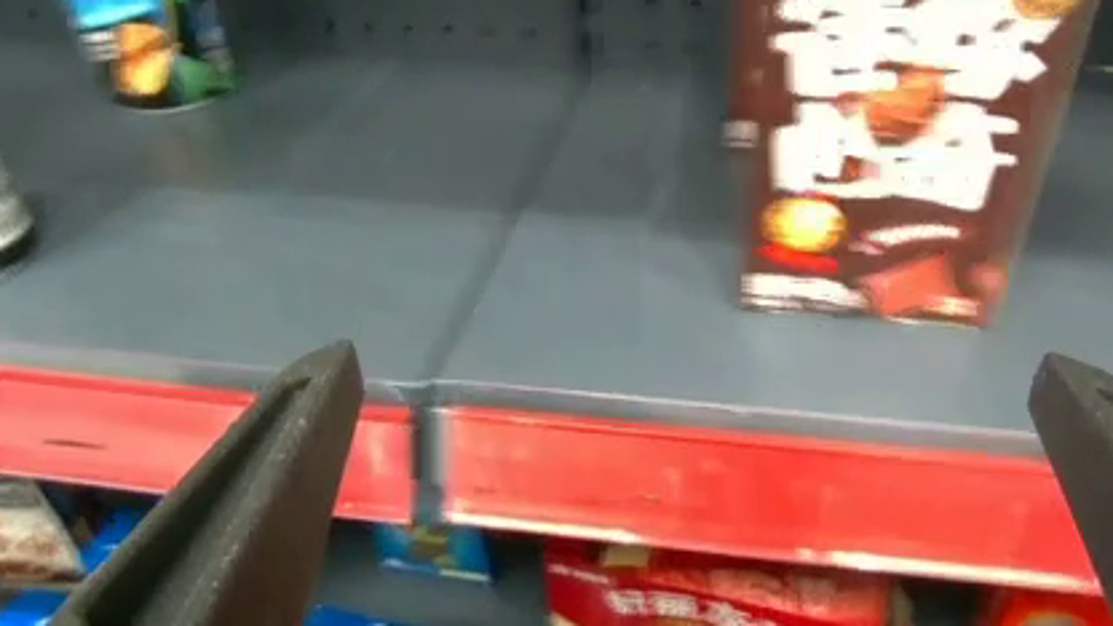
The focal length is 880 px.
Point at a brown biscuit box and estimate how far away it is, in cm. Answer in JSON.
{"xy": [932, 12], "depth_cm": 24.9}
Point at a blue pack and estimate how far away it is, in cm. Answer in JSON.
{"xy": [440, 549], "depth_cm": 71.2}
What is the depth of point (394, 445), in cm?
29.5
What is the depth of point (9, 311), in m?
0.33
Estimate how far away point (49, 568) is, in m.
0.71
